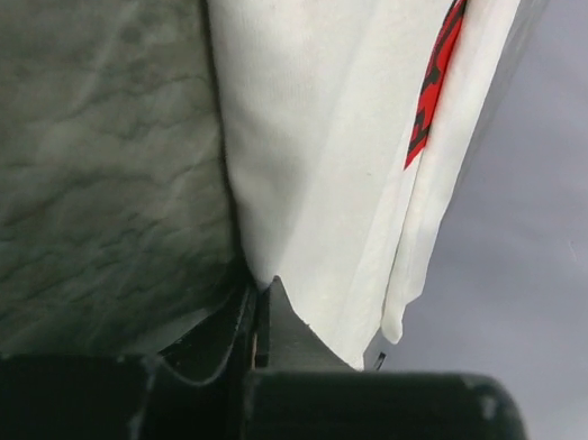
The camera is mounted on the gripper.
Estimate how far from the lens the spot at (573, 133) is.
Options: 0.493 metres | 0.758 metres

0.493 metres

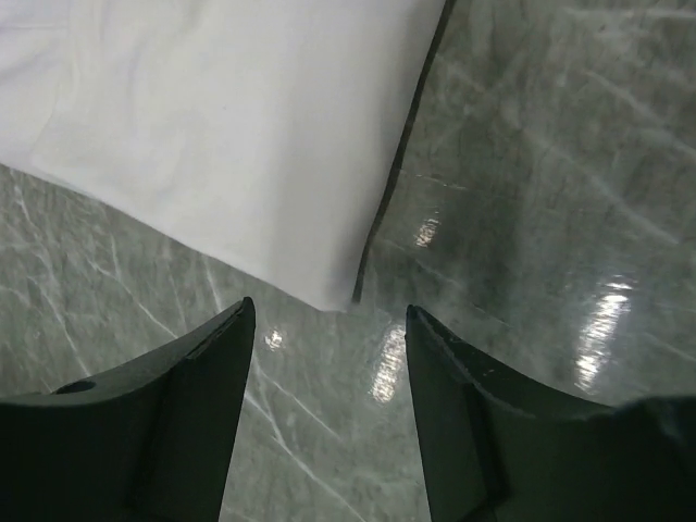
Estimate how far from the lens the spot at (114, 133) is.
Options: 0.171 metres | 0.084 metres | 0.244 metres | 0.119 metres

0.244 metres

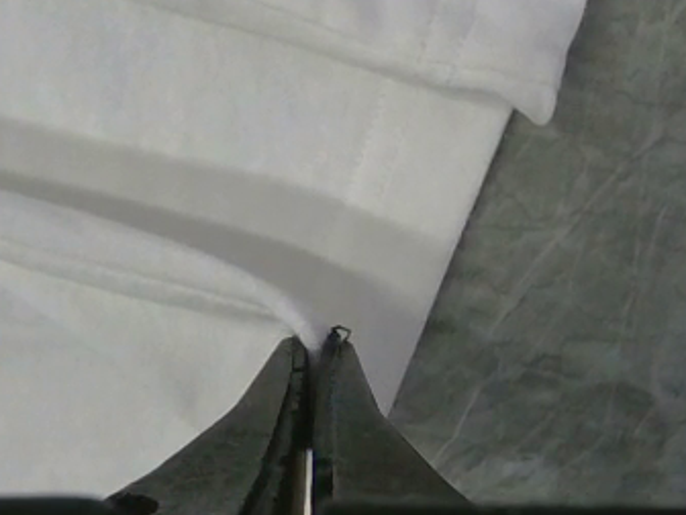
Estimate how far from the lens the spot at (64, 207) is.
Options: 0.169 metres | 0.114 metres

0.169 metres

